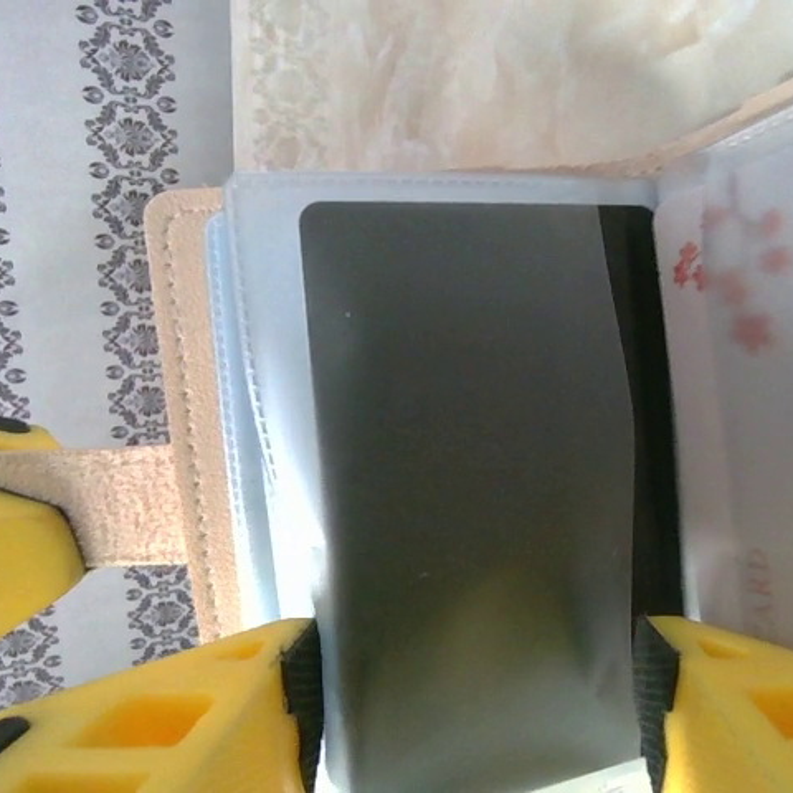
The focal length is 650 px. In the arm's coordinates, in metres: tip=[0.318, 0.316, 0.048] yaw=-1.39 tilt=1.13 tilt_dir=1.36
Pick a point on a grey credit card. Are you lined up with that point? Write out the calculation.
Grey credit card: at (463, 413)
Where the gripper would land if lowered straight down: (483, 649)
Offset right in the image ~ 0.002 m
Offset up in the image ~ 0.034 m
Image right, in the arm's axes = (cos(yaw), sin(yaw)) = (cos(-1.39), sin(-1.39)) = (0.180, -0.984)
Image up, in the arm's axes = (-sin(yaw), cos(yaw)) = (0.984, 0.180)
Move = offset right * image right + offset up * image up = 0.002 * (0.180, -0.984) + 0.034 * (0.984, 0.180) = (0.034, 0.004) m
New position = tip + move = (0.318, 0.316) + (0.034, 0.004) = (0.352, 0.320) m
Distance to move = sqrt(0.034**2 + 0.004**2) = 0.034 m
Lined up (within 0.02 m)? 0.034 >= 0.02, so no
